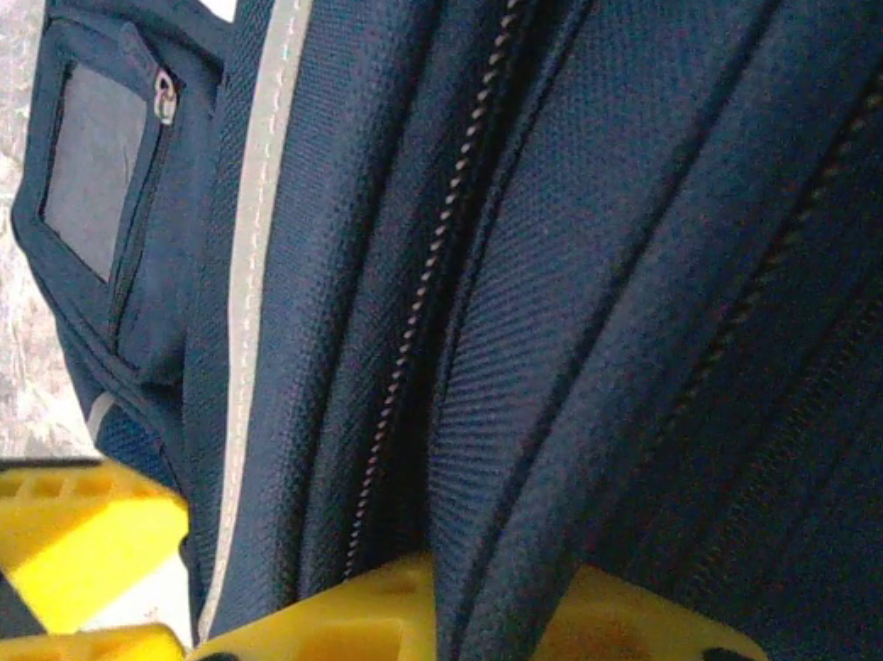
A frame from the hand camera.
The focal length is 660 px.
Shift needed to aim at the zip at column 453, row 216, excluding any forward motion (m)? left: 0.002 and up: 0.054
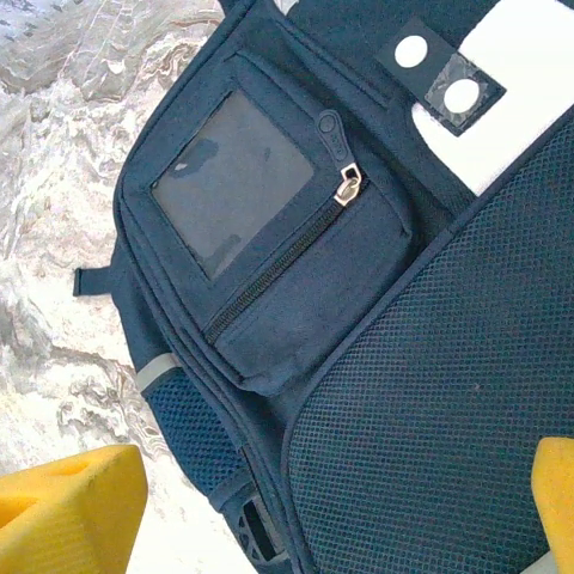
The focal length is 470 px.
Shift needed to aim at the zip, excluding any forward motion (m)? left: 0.002 and up: 0.045
